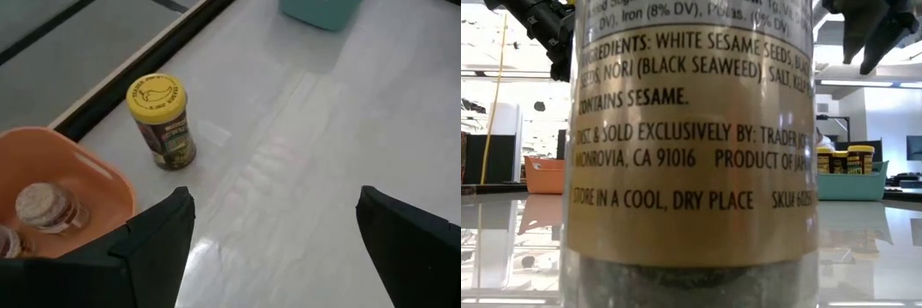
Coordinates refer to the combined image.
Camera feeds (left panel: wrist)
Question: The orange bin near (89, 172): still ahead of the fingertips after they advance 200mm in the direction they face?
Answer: No

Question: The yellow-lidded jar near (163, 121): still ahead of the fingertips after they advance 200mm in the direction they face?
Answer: No

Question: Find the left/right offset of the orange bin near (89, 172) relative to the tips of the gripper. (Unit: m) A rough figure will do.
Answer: Left: 0.17m

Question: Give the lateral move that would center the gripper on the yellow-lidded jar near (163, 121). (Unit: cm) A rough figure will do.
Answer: Left: 8cm

